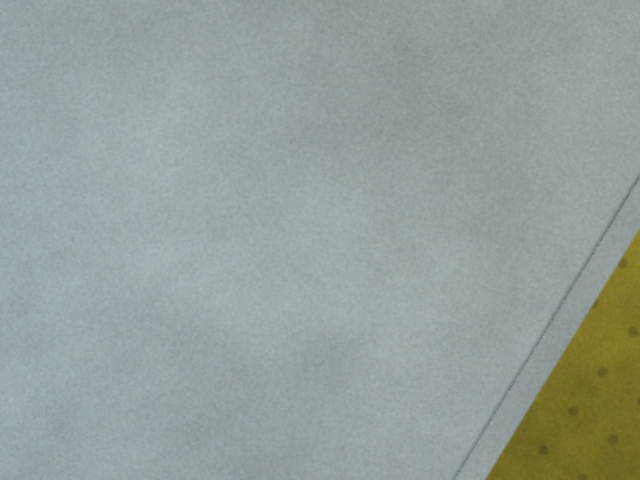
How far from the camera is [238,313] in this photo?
0.776ft

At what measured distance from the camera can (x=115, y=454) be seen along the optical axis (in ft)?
0.783

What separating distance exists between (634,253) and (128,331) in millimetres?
647

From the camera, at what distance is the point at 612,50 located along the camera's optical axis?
0.233 m

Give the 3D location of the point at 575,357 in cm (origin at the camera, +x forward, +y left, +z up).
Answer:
(81.7, -20.6, -9.5)

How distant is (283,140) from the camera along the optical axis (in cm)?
23.4

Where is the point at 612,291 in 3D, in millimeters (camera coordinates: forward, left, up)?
(814, -235, -41)

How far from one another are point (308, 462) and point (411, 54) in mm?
98

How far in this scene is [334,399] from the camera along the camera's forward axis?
0.780ft

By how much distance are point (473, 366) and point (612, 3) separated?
8.9 centimetres

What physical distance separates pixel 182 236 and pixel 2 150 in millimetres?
46

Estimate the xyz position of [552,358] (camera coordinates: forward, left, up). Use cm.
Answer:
(23.6, -5.4, -2.8)

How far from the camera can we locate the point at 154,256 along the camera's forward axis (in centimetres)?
23.6

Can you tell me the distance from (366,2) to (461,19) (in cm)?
2.2

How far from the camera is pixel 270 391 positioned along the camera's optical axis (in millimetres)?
238

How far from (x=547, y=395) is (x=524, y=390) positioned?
1.983 ft

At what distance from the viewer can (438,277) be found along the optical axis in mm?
236

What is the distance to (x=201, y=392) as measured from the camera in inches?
9.36
